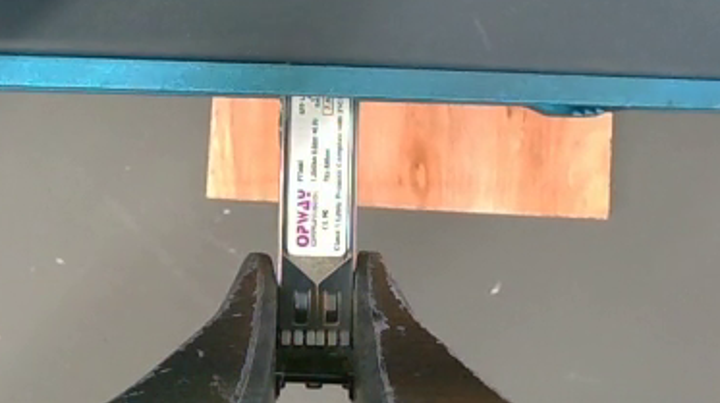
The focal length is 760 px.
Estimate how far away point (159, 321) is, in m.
0.410
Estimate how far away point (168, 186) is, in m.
0.413
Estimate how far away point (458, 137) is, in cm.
41.6
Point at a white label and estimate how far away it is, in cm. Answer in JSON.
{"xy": [323, 122], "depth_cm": 12.9}
